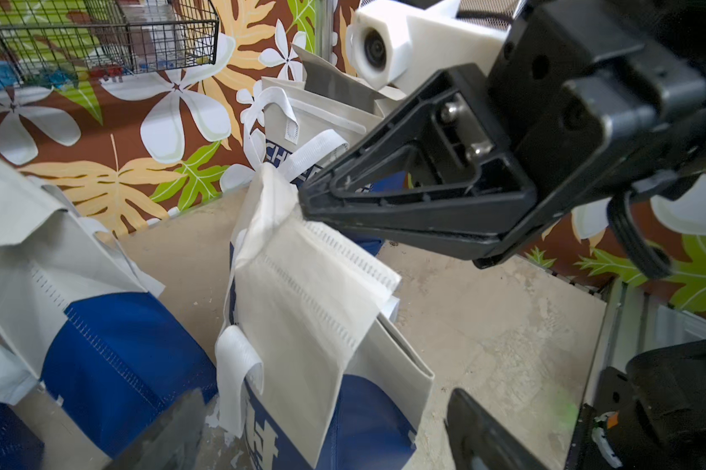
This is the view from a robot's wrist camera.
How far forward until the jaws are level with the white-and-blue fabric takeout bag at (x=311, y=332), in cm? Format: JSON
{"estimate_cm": 1.8}
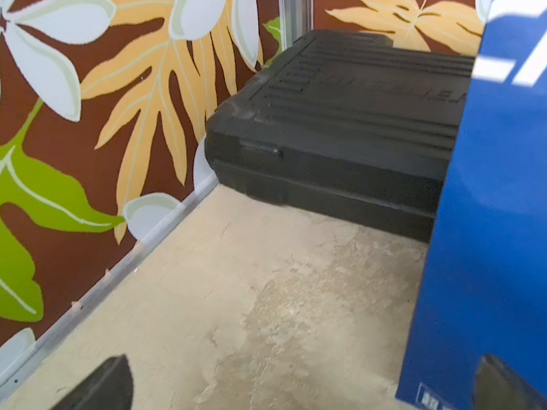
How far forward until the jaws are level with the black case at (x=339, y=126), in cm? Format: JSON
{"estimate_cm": 22.6}
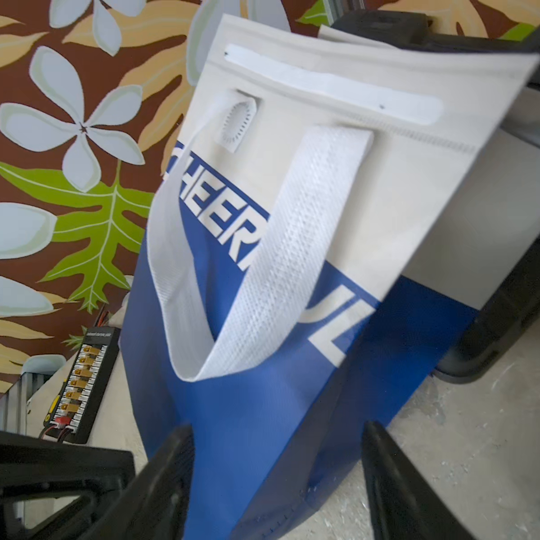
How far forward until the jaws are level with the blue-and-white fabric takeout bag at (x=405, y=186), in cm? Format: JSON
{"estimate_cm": 4.3}
